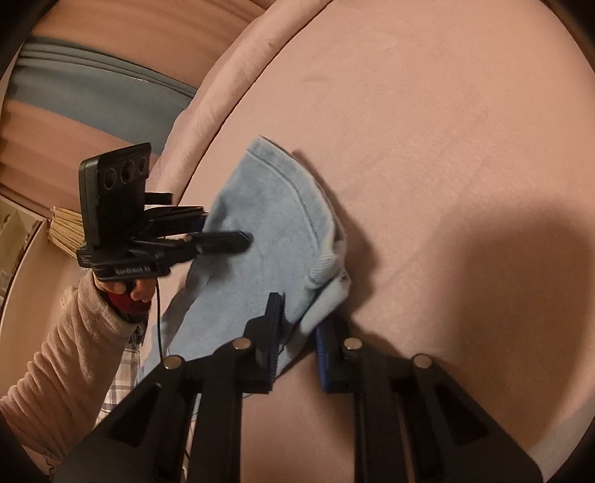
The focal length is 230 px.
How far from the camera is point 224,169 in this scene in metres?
0.378

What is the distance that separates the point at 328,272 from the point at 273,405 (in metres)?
0.112

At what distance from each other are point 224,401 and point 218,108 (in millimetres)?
605

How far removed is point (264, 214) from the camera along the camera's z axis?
0.595 feet

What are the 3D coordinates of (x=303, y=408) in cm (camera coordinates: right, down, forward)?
(0.3, 10.4, 11.7)

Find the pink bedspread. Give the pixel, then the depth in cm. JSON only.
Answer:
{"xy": [446, 149], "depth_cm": 10.1}

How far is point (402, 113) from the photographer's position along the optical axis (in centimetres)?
13.1

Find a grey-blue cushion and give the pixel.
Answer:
(93, 89)

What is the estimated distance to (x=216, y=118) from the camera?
49.4 centimetres

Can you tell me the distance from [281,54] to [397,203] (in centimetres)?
56.0

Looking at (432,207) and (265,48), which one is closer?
(432,207)

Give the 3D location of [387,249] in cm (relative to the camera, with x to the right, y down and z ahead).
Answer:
(4.7, 0.3, 11.5)

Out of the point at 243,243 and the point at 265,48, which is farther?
the point at 265,48

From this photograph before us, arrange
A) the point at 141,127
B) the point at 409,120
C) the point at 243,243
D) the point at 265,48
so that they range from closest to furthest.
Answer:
the point at 409,120, the point at 243,243, the point at 265,48, the point at 141,127

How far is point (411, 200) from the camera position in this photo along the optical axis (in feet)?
0.368

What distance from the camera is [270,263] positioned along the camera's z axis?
0.165m

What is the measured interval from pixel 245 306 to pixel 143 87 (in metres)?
1.335

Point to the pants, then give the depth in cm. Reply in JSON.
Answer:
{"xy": [260, 223], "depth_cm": 18.3}

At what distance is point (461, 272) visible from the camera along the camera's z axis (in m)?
0.083

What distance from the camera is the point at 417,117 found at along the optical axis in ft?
0.396
